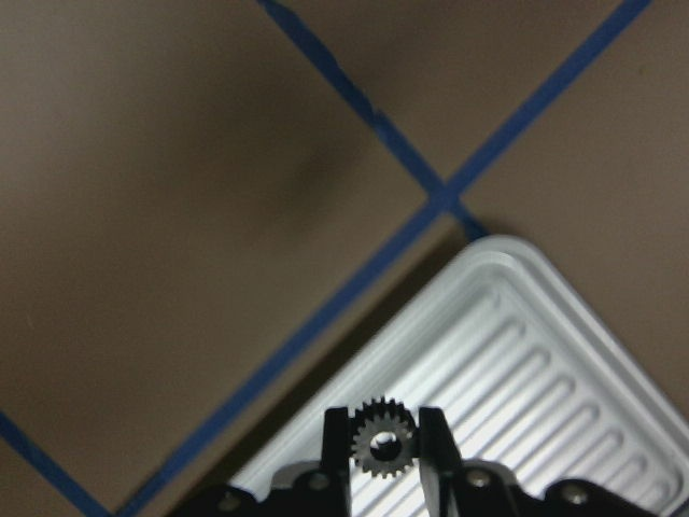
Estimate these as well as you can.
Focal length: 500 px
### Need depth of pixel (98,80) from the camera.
9.4 inches.

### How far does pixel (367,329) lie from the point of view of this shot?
10.0 inches.

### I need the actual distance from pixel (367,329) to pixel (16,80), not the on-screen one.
8.2 inches.

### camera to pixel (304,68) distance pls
9.5 inches.

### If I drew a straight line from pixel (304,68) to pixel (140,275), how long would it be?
5.1 inches.

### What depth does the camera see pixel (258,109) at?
9.5 inches.

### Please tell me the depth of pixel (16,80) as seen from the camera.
9.3 inches.

